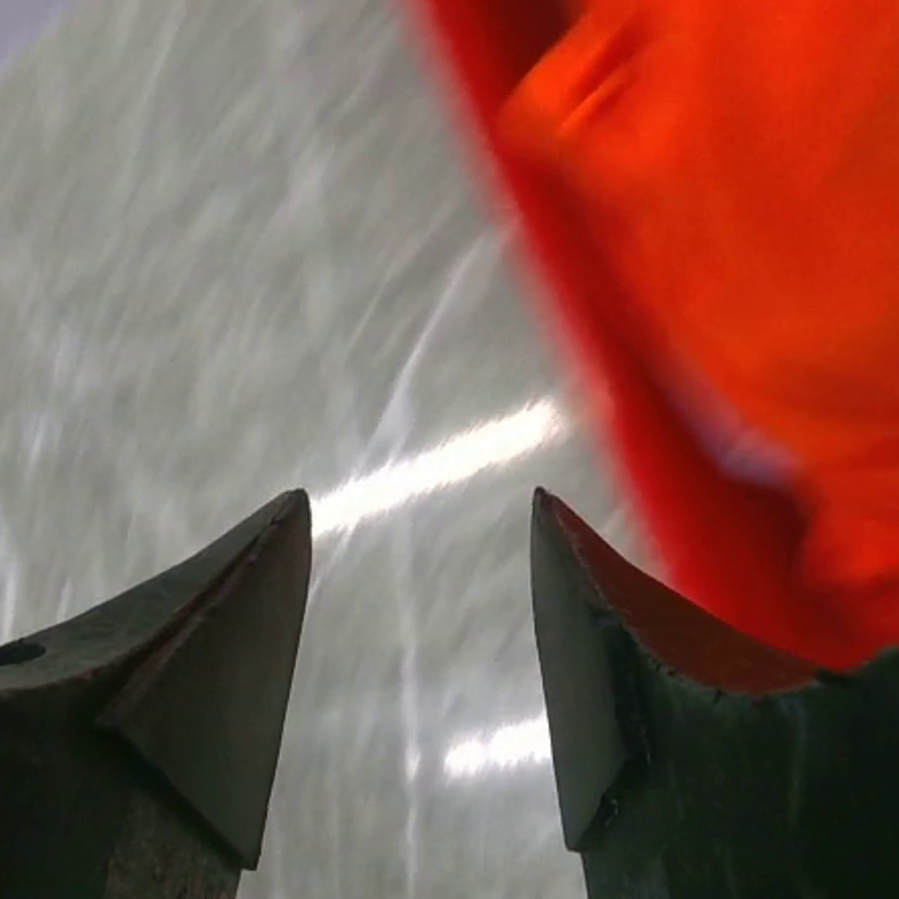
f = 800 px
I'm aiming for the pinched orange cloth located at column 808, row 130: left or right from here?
right
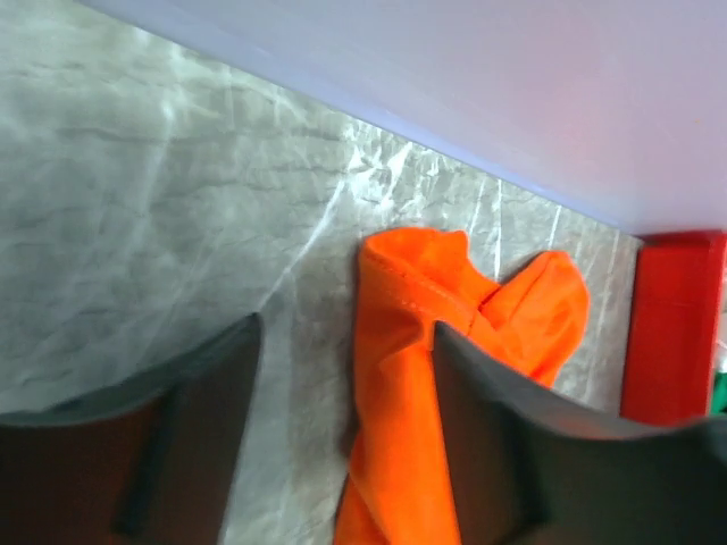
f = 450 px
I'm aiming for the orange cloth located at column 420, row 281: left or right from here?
right
